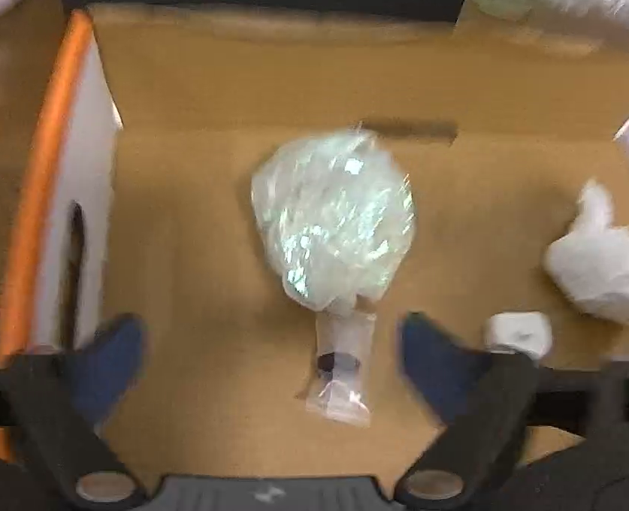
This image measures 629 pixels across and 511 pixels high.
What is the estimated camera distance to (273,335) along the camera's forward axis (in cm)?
22.9

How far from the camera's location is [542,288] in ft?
0.863

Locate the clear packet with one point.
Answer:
(341,370)

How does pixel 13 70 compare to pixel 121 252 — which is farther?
pixel 13 70

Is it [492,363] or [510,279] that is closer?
[492,363]

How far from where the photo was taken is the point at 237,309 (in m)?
0.232

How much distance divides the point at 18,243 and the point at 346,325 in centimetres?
12.6

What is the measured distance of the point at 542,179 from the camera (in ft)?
0.987

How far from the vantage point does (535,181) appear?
0.299 meters

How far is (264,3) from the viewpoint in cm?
31.7

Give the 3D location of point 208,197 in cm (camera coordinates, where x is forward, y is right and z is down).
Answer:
(25.8, -4.9, -2.7)

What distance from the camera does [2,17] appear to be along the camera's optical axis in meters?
0.304

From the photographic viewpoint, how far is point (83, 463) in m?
0.066

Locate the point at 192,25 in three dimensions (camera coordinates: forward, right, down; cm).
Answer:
(22.3, -5.2, -9.8)

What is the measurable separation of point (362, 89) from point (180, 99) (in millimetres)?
90

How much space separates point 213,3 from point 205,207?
143 mm

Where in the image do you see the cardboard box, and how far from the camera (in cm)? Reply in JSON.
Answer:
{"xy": [424, 73], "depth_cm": 26.3}

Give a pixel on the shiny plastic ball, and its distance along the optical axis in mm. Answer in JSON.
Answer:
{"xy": [333, 223], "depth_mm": 209}

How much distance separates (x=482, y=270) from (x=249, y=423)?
0.131 m

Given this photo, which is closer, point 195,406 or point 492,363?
point 492,363
